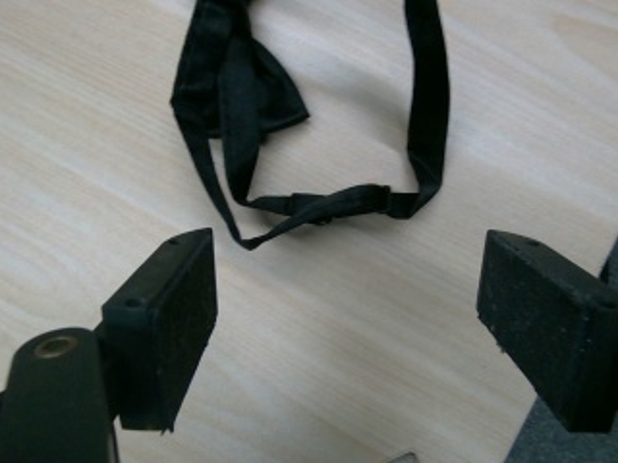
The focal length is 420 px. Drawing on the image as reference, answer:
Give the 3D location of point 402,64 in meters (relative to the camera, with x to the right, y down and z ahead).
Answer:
(0.038, -0.068, 0.169)

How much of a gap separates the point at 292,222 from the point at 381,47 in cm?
8.4

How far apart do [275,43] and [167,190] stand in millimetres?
76

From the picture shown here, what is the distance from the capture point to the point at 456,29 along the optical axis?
16.8cm

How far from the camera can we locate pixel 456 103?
0.544ft

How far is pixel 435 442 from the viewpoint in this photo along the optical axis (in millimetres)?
157

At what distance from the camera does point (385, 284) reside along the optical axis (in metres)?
0.163

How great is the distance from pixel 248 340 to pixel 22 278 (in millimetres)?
101

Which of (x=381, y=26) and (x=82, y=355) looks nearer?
(x=82, y=355)

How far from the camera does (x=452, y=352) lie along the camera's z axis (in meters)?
0.159

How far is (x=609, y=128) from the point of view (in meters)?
0.159

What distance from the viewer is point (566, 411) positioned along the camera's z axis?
0.237 ft

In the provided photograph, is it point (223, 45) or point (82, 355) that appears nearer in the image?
point (82, 355)

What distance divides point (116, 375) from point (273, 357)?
102 millimetres

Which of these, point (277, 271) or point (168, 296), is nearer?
point (168, 296)

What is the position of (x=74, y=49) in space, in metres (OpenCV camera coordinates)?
(-0.103, -0.080, 0.183)

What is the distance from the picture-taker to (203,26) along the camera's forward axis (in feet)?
0.517
